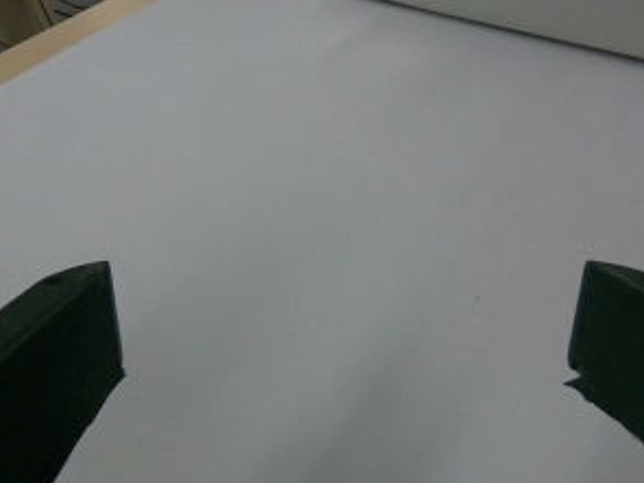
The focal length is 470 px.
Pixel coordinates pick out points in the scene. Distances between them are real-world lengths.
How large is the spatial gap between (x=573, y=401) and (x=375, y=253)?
3.89 inches

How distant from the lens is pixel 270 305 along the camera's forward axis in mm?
208

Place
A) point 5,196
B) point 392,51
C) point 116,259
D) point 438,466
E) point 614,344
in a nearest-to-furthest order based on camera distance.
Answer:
point 614,344 < point 438,466 < point 116,259 < point 5,196 < point 392,51

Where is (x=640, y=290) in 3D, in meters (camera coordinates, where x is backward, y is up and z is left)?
(-0.081, -0.008, -0.054)

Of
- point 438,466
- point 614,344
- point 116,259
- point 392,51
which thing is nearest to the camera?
point 614,344

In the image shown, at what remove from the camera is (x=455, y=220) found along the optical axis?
23.5 centimetres

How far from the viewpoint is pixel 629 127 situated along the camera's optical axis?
272 millimetres

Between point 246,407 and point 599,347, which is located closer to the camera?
point 599,347

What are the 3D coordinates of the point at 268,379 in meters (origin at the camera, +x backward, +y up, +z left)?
(-0.186, -0.055, 0.021)

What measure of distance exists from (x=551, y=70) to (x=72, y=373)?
331 mm

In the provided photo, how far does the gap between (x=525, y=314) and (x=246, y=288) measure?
0.396 feet

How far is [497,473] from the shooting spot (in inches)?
6.37

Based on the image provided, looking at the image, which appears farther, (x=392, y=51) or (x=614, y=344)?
(x=392, y=51)

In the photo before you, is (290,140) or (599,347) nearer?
(599,347)

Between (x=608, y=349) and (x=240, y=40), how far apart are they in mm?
343

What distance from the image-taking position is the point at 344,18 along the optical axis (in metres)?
0.372

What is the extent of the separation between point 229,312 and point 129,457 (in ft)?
0.222

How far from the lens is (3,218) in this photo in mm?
250

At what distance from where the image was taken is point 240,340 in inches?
7.78

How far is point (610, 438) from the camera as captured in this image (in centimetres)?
16.7

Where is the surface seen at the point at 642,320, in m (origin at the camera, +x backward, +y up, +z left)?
(-0.080, -0.013, -0.054)

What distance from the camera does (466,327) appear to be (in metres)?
0.197

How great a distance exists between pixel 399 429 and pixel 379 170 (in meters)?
0.139
